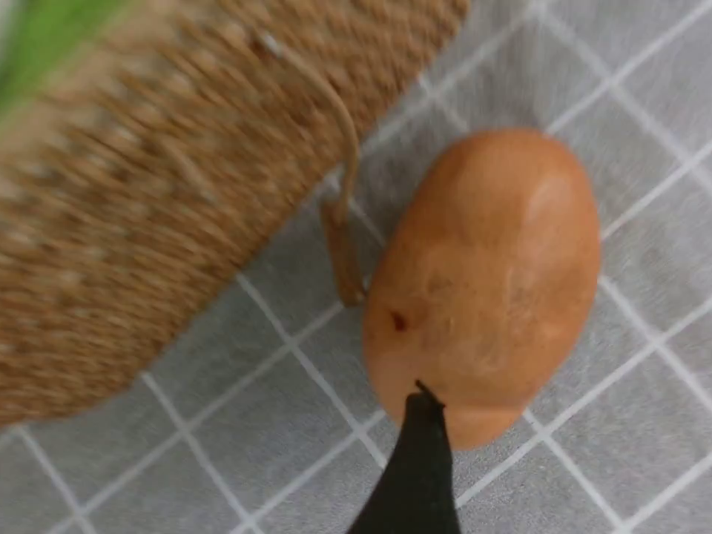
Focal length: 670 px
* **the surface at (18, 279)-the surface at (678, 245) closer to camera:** The surface at (18, 279)
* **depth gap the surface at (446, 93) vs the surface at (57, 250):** 3.8 in
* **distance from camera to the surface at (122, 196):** 5.5 in
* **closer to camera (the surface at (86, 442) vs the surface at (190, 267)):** The surface at (190, 267)
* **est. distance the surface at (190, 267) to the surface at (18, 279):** 2.4 in
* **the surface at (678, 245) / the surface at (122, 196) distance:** 6.8 in
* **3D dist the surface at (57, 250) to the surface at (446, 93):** 5.7 in
